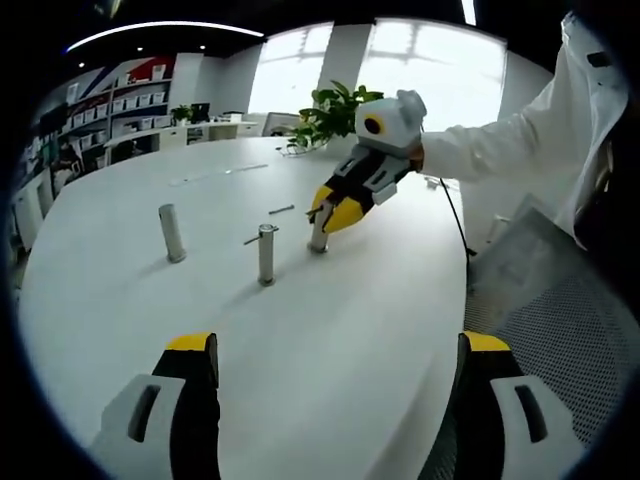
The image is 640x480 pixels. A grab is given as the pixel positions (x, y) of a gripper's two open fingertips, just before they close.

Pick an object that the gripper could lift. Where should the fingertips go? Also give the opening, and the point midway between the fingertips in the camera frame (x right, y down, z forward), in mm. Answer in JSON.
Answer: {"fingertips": [[246, 248], [287, 262]], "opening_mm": 45, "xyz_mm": [-65, 10, 195]}

